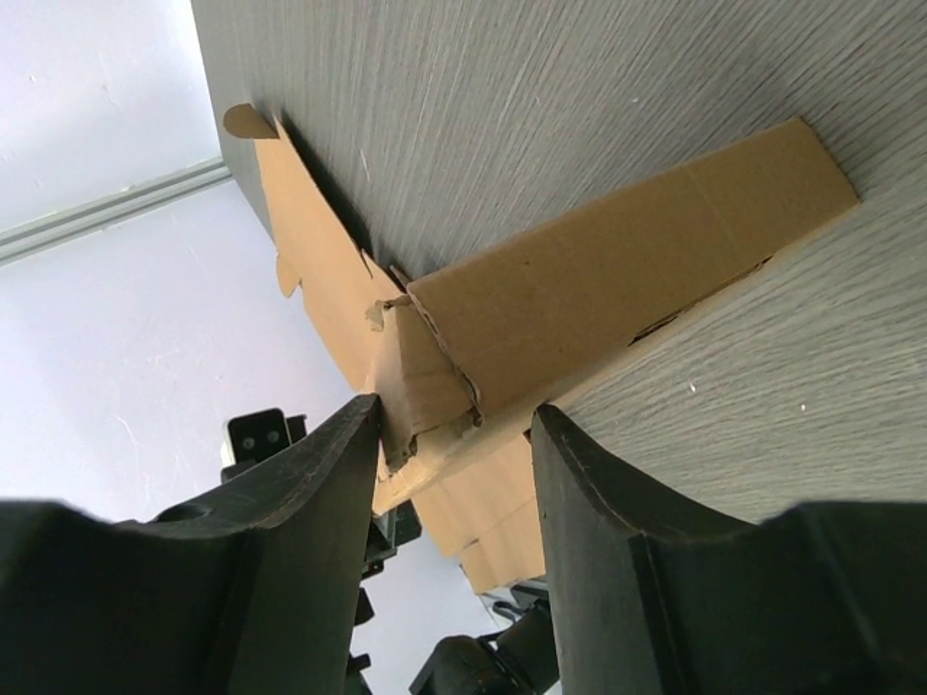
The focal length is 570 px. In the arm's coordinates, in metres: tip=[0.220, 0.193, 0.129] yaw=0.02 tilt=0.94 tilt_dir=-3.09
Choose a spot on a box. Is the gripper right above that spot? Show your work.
Box: at (529, 322)
Going straight down, the gripper lands at: (455, 415)
Error right in the picture ≈ 0.010 m
Error up in the picture ≈ 0.039 m
Picture right, in the arm's axes = (cos(yaw), sin(yaw)) = (cos(0.02), sin(0.02)) = (1.000, 0.020)
Picture up, in the arm's axes = (-sin(yaw), cos(yaw)) = (-0.020, 1.000)
Move = error right × picture right + error up × picture up = 0.010 × (1.000, 0.020) + 0.039 × (-0.020, 1.000) = (0.009, 0.039) m
Goal = tip + move = (0.220, 0.193) + (0.009, 0.039) = (0.229, 0.232) m
Distance to move = √(0.009² + 0.039²) = 0.040 m
Lined up (within 0.02 m)? 0.040 ≥ 0.02, so no
